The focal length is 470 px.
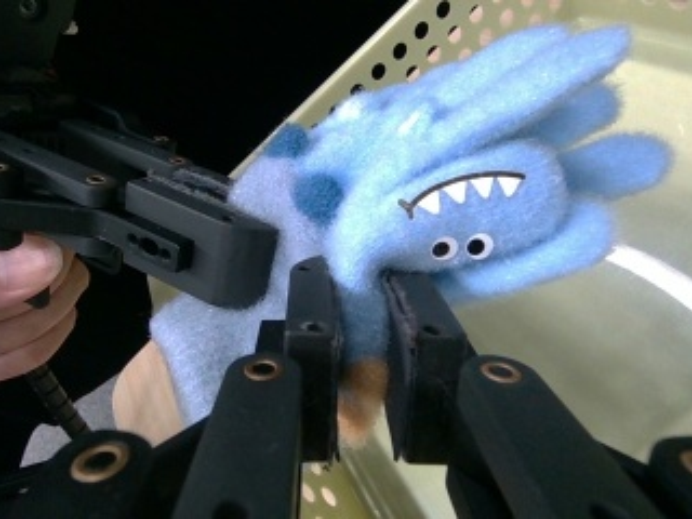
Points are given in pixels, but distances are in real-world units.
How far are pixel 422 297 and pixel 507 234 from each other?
19 mm

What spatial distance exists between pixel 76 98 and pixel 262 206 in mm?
98

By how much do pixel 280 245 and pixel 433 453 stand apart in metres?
0.063

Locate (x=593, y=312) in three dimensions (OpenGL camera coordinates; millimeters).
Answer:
(104, -22, -207)

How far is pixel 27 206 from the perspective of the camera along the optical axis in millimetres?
105

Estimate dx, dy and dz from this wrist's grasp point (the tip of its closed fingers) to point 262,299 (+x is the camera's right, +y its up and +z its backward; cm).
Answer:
(-2.2, -0.4, -1.2)

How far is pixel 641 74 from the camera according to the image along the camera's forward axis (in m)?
0.250

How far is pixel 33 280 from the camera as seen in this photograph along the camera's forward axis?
12.3 cm

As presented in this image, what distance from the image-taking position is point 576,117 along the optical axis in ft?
0.297

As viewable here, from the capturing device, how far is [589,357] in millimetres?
199

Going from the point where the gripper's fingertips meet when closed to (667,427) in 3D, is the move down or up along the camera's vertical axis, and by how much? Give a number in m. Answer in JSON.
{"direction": "down", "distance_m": 0.053}

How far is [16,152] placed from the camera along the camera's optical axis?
113mm

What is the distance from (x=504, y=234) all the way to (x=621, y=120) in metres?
0.204

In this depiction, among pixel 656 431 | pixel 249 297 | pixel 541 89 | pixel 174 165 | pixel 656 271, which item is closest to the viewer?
pixel 541 89

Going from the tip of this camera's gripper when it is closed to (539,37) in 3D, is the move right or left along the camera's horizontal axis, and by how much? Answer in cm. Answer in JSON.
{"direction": "right", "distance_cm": 3.6}

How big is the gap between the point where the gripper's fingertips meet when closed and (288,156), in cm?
3.6

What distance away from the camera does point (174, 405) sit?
0.307m

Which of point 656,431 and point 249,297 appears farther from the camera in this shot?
point 656,431

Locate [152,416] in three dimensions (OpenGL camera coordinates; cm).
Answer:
(-13.4, -10.9, -31.4)

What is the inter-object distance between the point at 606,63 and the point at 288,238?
0.241ft

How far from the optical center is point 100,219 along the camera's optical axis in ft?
0.368

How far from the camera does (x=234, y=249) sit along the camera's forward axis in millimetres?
112

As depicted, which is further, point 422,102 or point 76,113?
point 76,113

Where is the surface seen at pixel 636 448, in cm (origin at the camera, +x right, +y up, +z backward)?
(10.3, -6.8, -17.6)

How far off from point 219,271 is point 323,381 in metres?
0.055

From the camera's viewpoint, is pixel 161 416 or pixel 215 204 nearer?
pixel 215 204

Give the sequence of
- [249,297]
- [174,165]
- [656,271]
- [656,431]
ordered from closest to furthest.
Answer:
[249,297] → [174,165] → [656,431] → [656,271]
